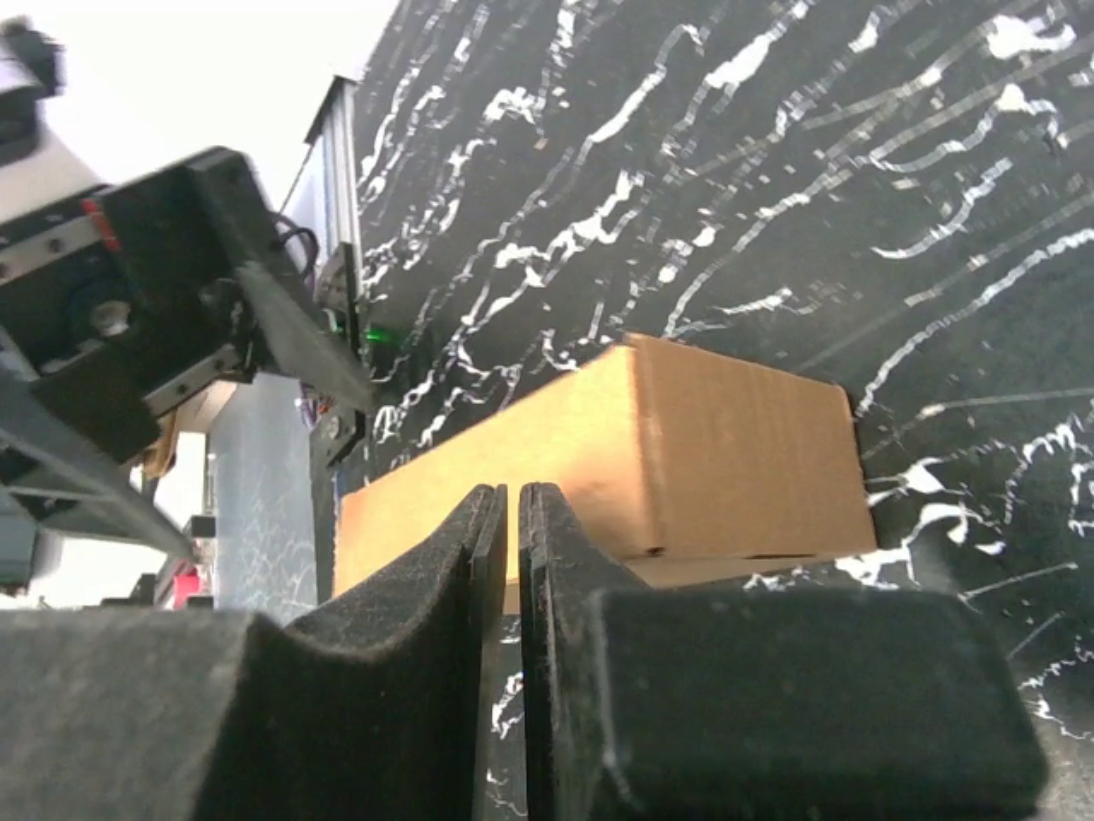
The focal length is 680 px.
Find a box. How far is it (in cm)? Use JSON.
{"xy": [705, 466], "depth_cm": 15.7}
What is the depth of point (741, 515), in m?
0.16
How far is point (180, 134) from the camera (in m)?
0.71
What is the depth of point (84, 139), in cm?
70.4
